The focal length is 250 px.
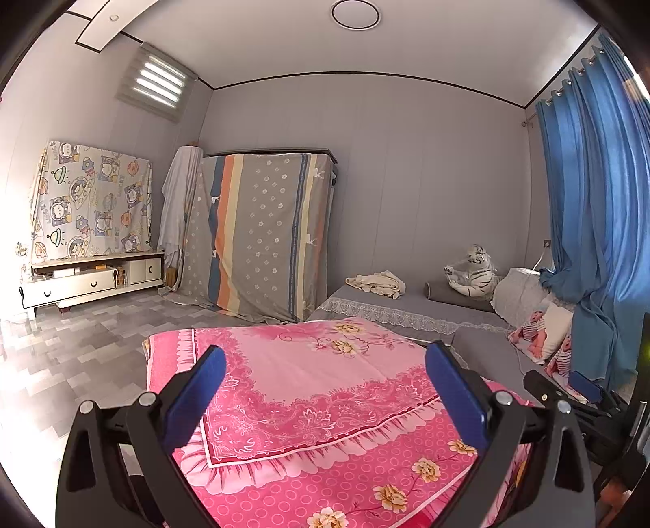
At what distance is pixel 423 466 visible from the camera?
271 mm

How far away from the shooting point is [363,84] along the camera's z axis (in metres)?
2.359

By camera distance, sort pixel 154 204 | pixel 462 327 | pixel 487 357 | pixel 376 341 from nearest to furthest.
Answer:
pixel 376 341 < pixel 487 357 < pixel 462 327 < pixel 154 204

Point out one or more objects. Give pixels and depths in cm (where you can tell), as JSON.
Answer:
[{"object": "pink floral blanket", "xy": [309, 390], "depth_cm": 48.0}, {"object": "grey floor", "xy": [81, 345]}]

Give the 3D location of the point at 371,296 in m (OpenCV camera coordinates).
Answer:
(0.359, 0.163, 1.962)

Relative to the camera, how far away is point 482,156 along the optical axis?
2145mm

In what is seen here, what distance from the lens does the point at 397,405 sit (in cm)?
45.1

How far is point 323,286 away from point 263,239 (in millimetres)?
718

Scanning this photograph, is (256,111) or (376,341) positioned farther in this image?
(256,111)

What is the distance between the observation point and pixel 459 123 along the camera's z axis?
2.154 meters

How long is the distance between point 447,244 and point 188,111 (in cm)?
375.1

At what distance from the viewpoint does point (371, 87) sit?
233.9 cm

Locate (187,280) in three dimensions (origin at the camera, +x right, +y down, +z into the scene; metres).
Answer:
(-1.584, 0.049, 2.549)

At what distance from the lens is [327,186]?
2.228 meters

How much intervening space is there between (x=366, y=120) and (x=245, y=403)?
2897 mm

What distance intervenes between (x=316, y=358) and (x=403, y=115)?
2779mm

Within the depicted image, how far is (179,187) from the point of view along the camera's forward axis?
2504mm

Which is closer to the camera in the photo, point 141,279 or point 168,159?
point 141,279
